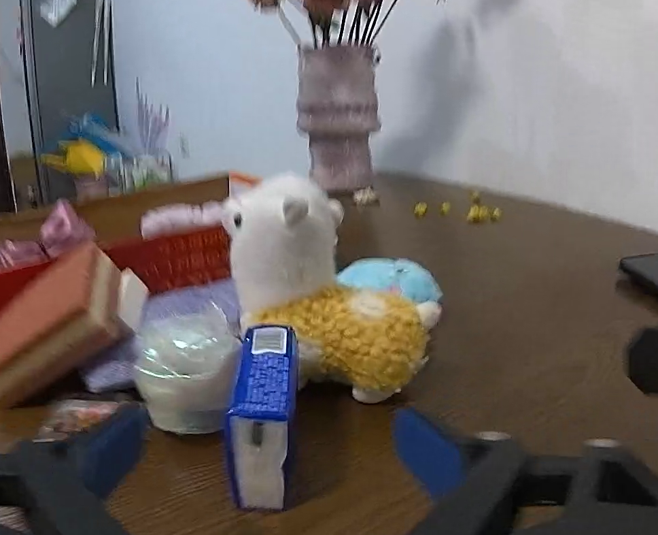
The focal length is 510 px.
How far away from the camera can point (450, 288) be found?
43.2 cm

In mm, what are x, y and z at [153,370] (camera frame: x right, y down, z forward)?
(-85, 50, 234)

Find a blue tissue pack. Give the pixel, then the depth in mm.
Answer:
(262, 416), 184 mm

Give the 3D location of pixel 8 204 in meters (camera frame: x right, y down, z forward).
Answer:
(-2.971, -0.621, 4.046)

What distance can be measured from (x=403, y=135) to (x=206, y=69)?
1024 millimetres

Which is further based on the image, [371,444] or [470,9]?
[470,9]

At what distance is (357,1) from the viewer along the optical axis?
0.686 m

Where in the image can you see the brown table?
[511,308]

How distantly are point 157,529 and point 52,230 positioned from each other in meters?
0.372

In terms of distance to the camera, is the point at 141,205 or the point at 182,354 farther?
the point at 141,205

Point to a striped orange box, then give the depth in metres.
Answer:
(49,332), 0.245 metres

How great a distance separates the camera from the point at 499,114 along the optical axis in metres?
0.793

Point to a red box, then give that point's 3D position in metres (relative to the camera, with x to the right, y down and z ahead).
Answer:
(172,256), at (-0.114, -0.008, 0.360)

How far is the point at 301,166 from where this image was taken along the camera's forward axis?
1.346 m

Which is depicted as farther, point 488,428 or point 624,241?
point 624,241

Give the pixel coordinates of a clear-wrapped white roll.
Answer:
[181, 369]

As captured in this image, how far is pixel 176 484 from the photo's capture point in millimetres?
214

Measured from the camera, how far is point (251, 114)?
4.964 ft

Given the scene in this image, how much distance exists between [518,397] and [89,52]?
3.208 metres

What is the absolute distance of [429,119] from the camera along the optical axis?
3.049 ft

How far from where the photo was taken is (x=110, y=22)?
268.4 cm

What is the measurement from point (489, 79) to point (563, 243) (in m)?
0.369
